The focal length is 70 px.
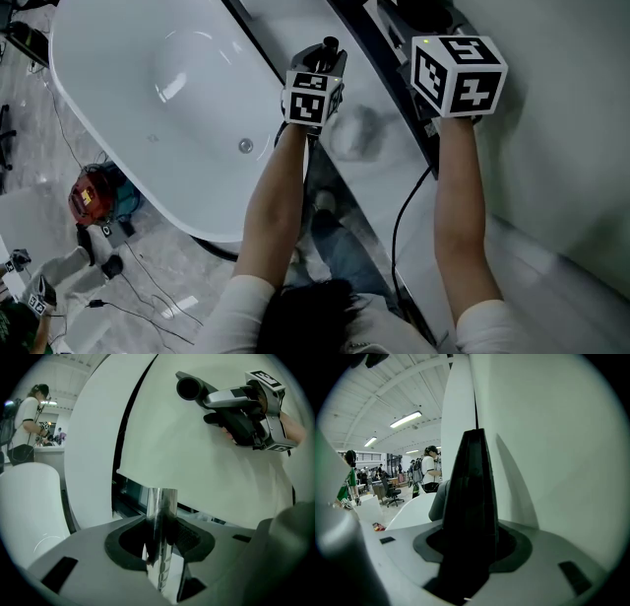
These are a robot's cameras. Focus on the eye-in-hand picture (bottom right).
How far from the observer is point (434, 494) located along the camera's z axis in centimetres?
105.2

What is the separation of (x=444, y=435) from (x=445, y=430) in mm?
31

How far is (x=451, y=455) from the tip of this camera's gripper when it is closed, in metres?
0.361

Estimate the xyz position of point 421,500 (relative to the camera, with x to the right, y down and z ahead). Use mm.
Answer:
(-759, 291, 925)

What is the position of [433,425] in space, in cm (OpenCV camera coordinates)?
(-143.1, -198.5, 208.8)

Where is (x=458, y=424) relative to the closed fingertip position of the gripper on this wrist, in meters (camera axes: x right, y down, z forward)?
(-0.076, -0.372, 0.252)

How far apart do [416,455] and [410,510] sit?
6287 millimetres

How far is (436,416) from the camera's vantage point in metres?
1.864

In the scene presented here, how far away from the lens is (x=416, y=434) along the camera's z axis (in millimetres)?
2668

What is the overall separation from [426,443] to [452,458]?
5.218 metres

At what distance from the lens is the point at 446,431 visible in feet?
1.212

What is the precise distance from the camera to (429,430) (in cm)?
267.6

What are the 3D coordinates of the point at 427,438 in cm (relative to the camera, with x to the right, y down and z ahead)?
(-254.4, -236.9, 343.4)

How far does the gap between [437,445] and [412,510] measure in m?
4.702

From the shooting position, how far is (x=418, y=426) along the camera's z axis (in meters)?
2.062

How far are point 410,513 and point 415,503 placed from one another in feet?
0.561

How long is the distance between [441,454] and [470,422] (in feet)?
0.799

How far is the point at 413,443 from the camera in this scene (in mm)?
3617

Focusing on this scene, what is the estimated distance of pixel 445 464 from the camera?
1.308ft

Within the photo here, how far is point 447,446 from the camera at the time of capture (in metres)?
0.382
